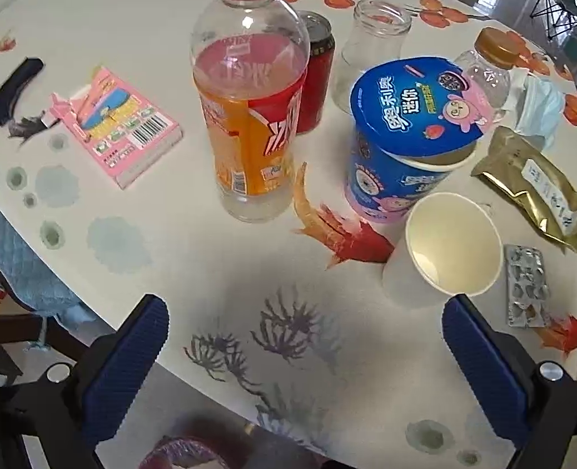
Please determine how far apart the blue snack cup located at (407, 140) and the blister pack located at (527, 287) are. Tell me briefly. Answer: 20.8 centimeters or so.
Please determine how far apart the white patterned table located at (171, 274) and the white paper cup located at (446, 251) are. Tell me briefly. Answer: 22.4 centimeters or so.
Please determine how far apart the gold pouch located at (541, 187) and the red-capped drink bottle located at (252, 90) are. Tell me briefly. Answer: 33.0 centimeters or so.
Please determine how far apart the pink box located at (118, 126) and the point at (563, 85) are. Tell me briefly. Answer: 71.5 centimeters or so.
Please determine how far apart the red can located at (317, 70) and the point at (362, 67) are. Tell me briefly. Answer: 5.7 centimeters or so.
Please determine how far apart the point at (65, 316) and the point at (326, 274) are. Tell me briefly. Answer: 57.1 centimeters or so.
